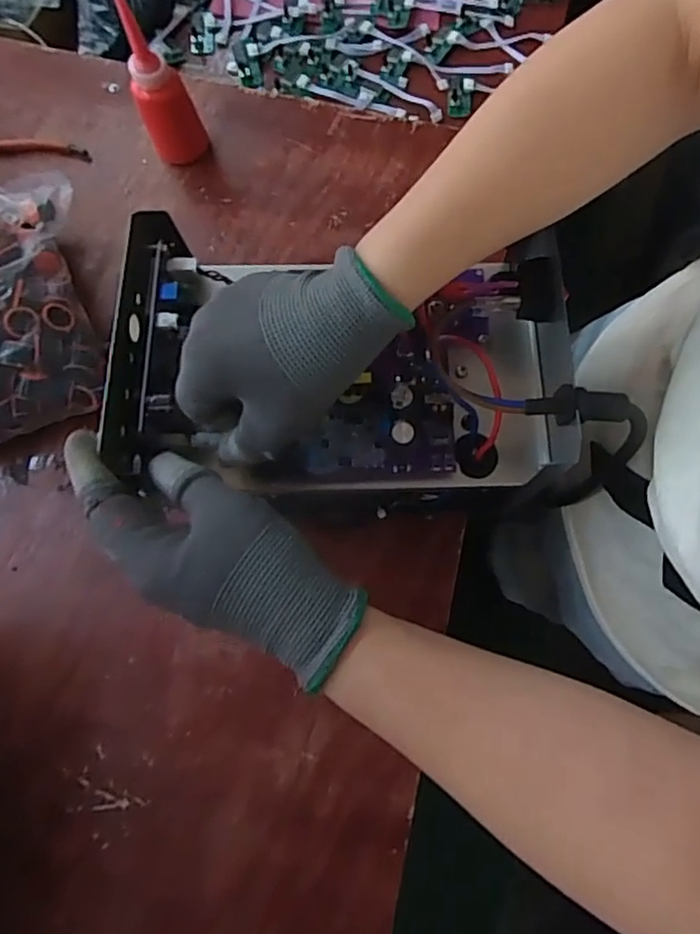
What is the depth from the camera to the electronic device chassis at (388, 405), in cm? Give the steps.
Edges: (108, 348), (572, 381)
Actual span parallel to the image plane: about 26.2 cm
Span in the image = sqrt((572 - 108)^2 + (381 - 348)^2) = 465 px
Focal length: about 620 px
Distance = focal length * actual span / span in the image = 620 * 26.2 / 465 = 34.9 cm
